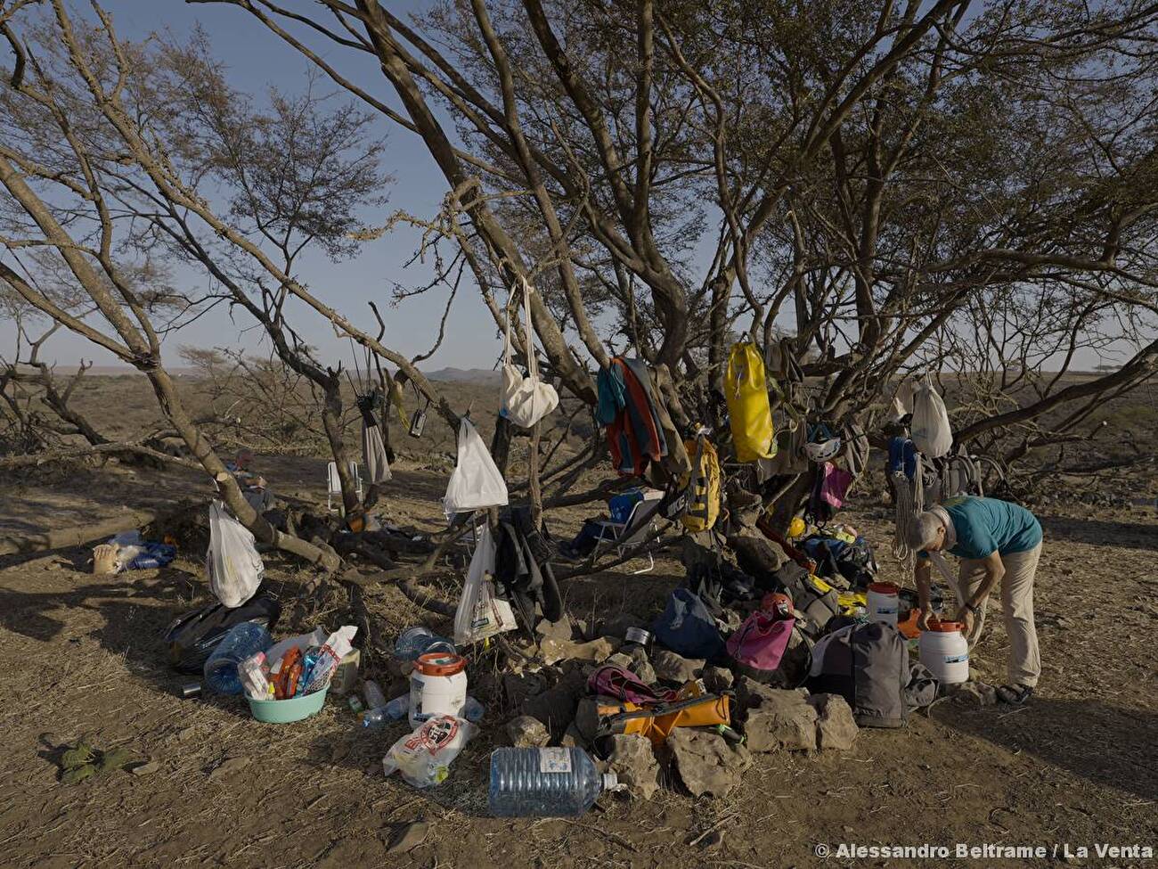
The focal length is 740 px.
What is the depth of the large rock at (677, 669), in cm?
392.4
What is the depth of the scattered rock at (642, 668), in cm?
384.8
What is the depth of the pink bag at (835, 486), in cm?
528.5
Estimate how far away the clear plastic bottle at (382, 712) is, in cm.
373.8
